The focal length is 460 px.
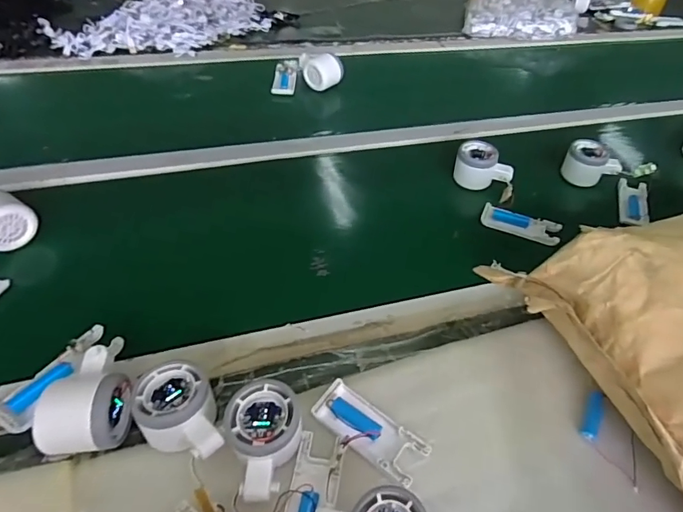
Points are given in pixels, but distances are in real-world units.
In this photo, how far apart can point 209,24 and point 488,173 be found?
68.9 centimetres

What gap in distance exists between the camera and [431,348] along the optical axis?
1.552ft

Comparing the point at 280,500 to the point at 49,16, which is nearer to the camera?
the point at 280,500

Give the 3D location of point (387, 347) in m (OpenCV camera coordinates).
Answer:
(0.050, 0.093, 0.473)

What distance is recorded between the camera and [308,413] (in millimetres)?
425

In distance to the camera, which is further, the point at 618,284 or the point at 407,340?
the point at 407,340

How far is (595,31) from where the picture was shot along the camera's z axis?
43.51 inches

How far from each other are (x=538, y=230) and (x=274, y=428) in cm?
41.6

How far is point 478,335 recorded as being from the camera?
1.558 feet

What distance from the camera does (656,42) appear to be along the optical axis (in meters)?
1.05

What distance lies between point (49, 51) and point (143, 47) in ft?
0.57

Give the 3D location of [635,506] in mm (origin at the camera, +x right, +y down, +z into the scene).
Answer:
(252, 214, 376)

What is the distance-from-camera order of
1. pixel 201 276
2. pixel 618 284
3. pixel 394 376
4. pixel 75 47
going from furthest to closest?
pixel 75 47, pixel 201 276, pixel 394 376, pixel 618 284

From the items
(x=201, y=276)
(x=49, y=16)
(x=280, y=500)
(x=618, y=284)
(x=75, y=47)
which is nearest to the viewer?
(x=618, y=284)

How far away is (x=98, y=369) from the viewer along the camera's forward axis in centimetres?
42.2

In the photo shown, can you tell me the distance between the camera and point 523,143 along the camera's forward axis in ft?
2.16

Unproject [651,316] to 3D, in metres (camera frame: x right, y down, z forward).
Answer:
(0.232, 0.045, 0.319)

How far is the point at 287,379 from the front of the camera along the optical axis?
0.46m

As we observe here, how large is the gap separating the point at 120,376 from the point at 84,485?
0.08m

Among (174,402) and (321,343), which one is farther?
(321,343)

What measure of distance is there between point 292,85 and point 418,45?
13.27 inches

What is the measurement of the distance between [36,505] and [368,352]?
0.927 ft

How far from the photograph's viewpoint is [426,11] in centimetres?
116.8
